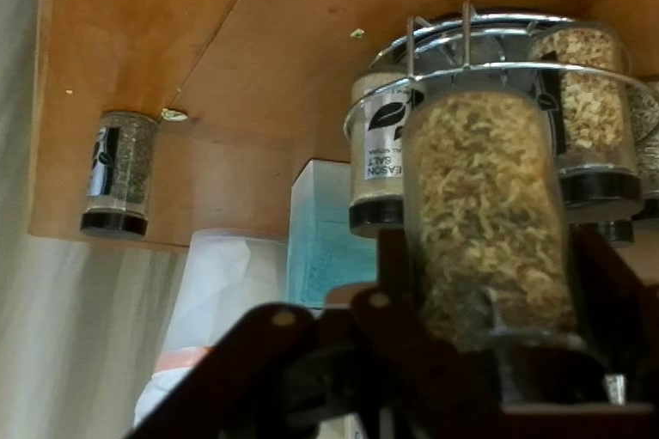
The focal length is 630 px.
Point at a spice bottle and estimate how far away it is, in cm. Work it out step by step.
Location: (112, 218)
Opposite edges: (112, 237), (126, 111)
Size in pixels = √((126 − 112)² + (237 − 111)²) = 127 px
True size ≈ 9.4 cm
Depth = focal length × true size ÷ size in pixels = 630 × 9.4 ÷ 127 = 46.6 cm
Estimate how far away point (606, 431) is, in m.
0.090
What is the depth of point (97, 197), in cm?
45.4
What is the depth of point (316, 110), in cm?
46.8
